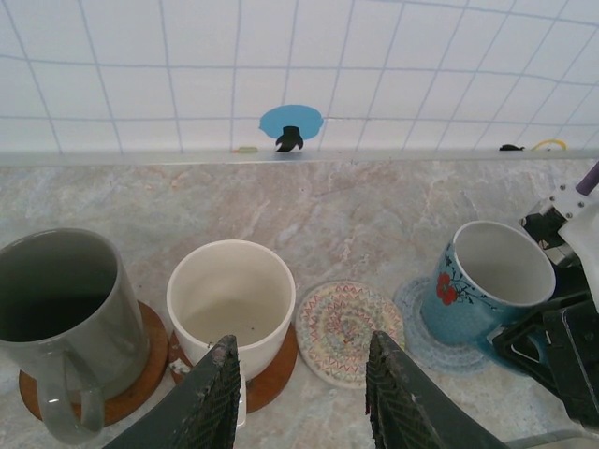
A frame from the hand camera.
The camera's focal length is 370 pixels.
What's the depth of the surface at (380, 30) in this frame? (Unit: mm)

439 millimeters

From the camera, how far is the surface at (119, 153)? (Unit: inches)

19.4 inches

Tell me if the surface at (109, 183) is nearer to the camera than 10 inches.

no

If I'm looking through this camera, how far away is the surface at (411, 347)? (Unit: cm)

34.2 centimeters

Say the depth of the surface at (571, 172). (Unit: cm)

57.8 centimeters

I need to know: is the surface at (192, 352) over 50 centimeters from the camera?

no

